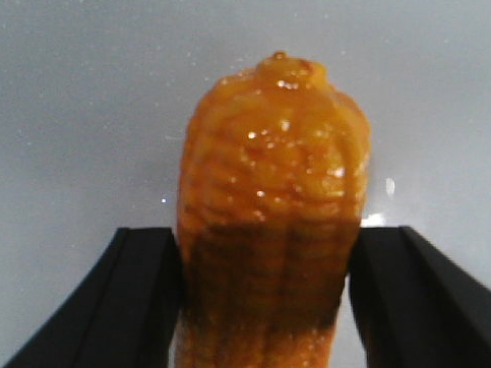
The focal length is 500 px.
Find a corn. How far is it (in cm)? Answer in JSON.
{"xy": [275, 152], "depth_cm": 9.5}
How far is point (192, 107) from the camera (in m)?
0.138
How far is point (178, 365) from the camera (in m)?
0.115
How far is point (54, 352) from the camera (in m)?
0.076
